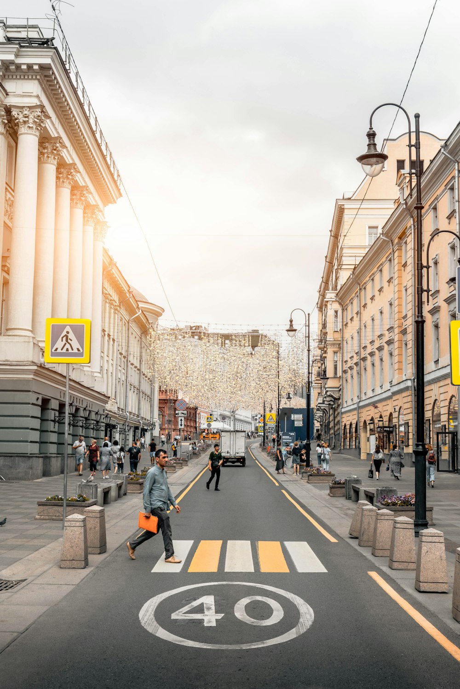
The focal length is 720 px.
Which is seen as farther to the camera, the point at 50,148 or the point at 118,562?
the point at 50,148

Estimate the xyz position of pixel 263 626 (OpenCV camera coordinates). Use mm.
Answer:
(334, 2830, 7168)

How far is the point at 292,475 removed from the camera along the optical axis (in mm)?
36719

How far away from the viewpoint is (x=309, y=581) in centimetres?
948

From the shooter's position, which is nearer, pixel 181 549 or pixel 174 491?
pixel 181 549

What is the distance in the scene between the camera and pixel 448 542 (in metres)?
13.2

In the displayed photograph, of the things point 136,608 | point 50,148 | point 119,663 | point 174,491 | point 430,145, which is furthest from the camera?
point 430,145

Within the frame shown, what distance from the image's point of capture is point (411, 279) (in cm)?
4200

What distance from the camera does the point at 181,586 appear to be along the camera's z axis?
29.8 feet

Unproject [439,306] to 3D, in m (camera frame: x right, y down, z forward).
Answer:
(10.68, -1.96, 36.56)

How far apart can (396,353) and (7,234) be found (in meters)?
25.7

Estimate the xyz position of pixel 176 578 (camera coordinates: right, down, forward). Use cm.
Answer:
(-71, 315, 962)

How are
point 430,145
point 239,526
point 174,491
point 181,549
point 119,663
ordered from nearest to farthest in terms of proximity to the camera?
point 119,663 → point 181,549 → point 239,526 → point 174,491 → point 430,145

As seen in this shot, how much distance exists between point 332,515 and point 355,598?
31.0 ft

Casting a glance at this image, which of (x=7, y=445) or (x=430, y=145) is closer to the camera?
(x=7, y=445)

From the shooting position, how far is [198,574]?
9.91 metres

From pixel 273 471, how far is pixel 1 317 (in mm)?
18641

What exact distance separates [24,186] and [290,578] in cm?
2335

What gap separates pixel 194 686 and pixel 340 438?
65.2 metres

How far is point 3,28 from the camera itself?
3081 cm

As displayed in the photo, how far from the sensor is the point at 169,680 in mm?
5523

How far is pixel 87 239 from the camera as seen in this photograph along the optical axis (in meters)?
41.1

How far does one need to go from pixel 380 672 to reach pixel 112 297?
5365 cm
